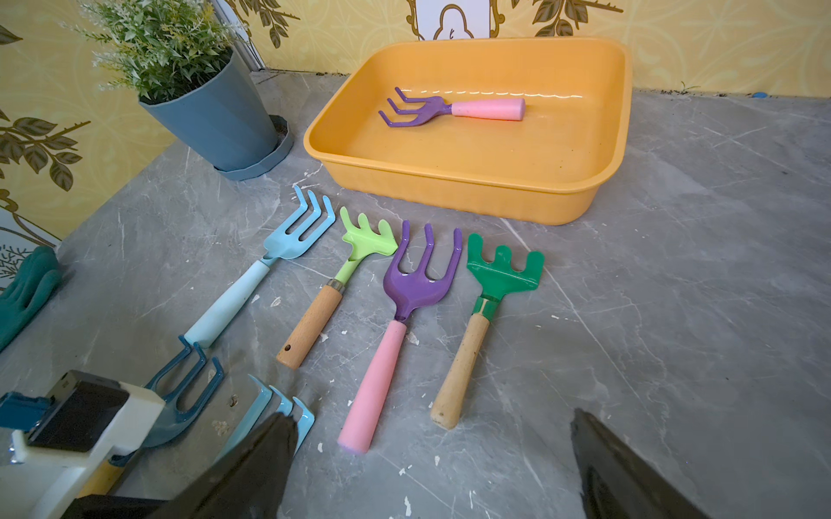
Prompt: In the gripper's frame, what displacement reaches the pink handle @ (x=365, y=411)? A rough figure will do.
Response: Left 5cm, then down 12cm, then forward 10cm.

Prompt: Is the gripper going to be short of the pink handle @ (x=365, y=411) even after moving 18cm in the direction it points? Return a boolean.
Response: False

